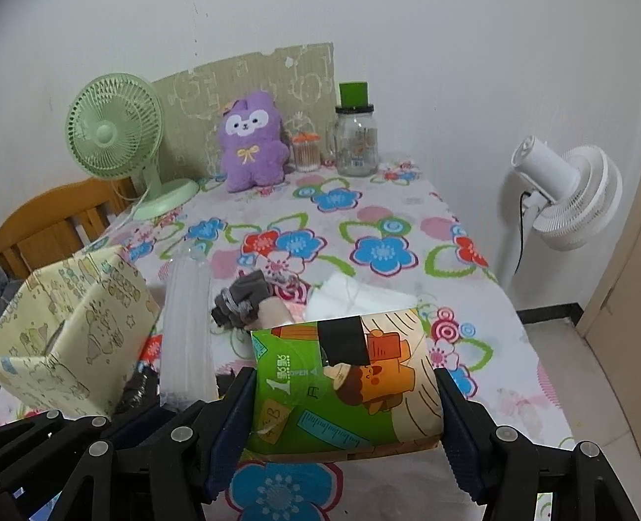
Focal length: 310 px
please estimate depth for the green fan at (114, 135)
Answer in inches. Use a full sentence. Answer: The green fan at (114, 135) is at a depth of 16.6 inches.
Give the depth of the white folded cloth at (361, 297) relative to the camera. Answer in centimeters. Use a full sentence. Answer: From where the picture was taken, the white folded cloth at (361, 297) is about 26.4 centimeters away.
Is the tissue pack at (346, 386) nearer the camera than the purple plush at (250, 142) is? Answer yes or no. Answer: yes
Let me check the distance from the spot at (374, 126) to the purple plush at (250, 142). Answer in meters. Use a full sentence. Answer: In the real scene, the spot at (374, 126) and the purple plush at (250, 142) are separated by 0.238 meters, point to point.
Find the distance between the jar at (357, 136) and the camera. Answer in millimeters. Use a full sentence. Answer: The z-distance from the camera to the jar at (357, 136) is 532 millimeters.
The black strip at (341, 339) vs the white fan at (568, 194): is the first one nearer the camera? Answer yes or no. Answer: yes
